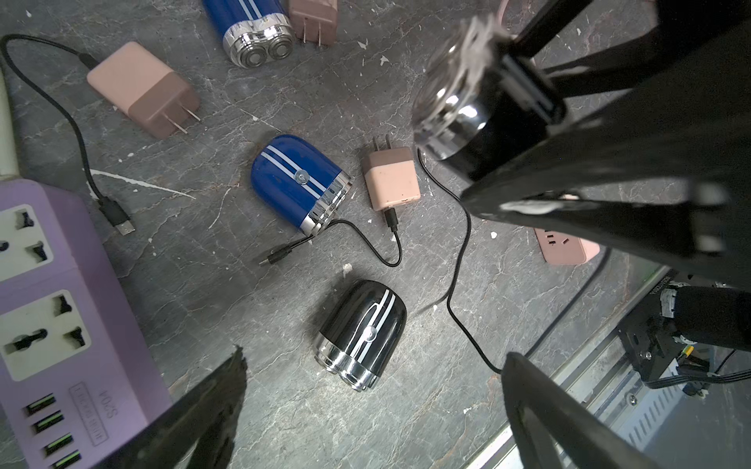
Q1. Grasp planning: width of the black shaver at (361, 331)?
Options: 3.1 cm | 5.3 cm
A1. 5.3 cm

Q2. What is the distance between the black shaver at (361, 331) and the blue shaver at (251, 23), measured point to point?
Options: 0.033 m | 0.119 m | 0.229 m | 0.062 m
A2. 0.229 m

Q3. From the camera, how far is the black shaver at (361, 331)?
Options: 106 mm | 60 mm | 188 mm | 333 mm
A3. 188 mm

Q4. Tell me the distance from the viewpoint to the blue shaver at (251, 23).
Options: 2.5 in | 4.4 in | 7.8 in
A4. 7.8 in

